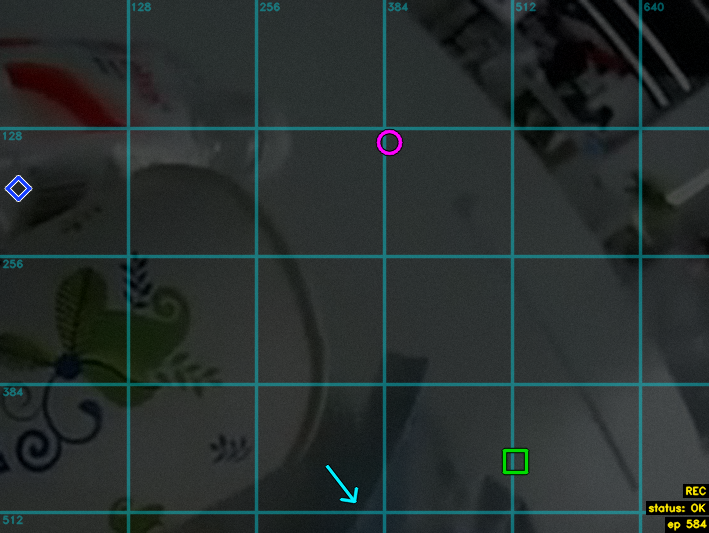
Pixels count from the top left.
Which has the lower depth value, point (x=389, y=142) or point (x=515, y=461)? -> That's point (x=515, y=461).
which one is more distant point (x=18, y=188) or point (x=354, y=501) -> Looks like point (x=354, y=501).
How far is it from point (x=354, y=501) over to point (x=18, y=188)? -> approx 128 mm
